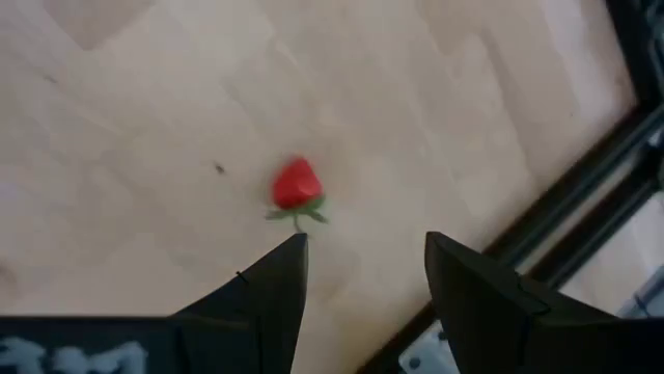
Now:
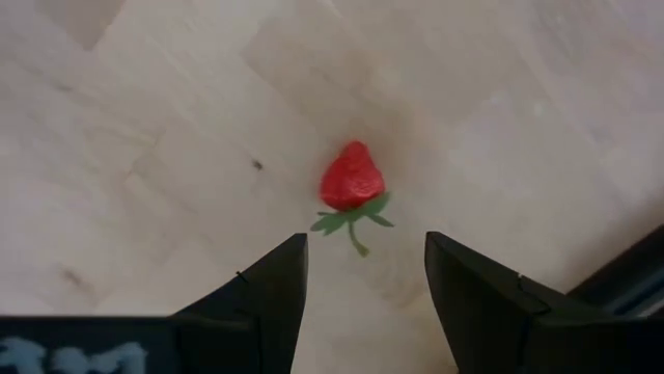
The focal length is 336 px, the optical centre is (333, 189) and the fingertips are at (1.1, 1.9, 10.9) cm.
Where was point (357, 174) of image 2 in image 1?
[305, 177]
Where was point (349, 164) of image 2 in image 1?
[298, 170]
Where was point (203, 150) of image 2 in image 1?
[173, 151]
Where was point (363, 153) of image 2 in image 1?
[306, 165]
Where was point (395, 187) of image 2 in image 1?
[328, 193]
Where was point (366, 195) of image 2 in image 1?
[310, 194]
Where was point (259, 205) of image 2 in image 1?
[215, 202]
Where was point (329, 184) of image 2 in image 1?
[280, 184]
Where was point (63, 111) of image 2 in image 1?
[44, 100]
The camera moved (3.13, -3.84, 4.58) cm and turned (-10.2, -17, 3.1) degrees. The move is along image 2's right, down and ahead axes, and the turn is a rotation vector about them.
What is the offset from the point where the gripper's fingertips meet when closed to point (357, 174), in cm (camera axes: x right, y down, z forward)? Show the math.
Same point in image 1: (305, 177)
Lens distortion: small
Without the rotation = (305, 177) rotated by (10.2, 17, -3.1) degrees = (404, 114)
Parallax in y = 114 − 174 = -60 px
Pixels from centre = 114 − 189 = -75 px
Depth = (focal length × move down − pixels from centre × move ahead) / parallax = (336 × (-3.84) − (-75) × 4.58) / (-60) = (-1290.24 − (-343.5)) / (-60) = -946.74 / (-60) = 15.8 cm
Right of the camera = (x − centre x) × depth / focal length = (357 − 333) × 15.8 / 336 = 1.1 cm
Down from the camera = (y − centre y) × depth / focal length = (174 − 189) × 15.8 / 336 = -0.7 cm
Offset = (right, down, depth) − fingertips = (1.1, -0.7, 15.8) − (1.1, 1.9, 10.9) = (0.0, -2.6, 4.9) cm
Is that point where the fingertips would close? no
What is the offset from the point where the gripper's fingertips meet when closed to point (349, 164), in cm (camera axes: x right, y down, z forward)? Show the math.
Same point in image 1: (298, 170)
Lens distortion: small
Without the rotation = (298, 170) rotated by (10.2, 17, -3.1) degrees = (397, 107)
Parallax in y = 107 − 164 = -57 px
Pixels from centre = 107 − 189 = -82 px
Depth = (focal length × move down − pixels from centre × move ahead) / parallax = (336 × (-3.84) − (-82) × 4.58) / (-57) = (-1290.24 − (-375.56)) / (-57) = -914.68 / (-57) = 16.0 cm
Right of the camera = (x − centre x) × depth / focal length = (349 − 333) × 16.0 / 336 = 0.8 cm
Down from the camera = (y − centre y) × depth / focal length = (164 − 189) × 16.0 / 336 = -1.2 cm
Offset = (right, down, depth) − fingertips = (0.8, -1.2, 16.0) − (1.1, 1.9, 10.9) = (-0.3, -3.1, 5.1) cm
Is that point where the fingertips would close? no
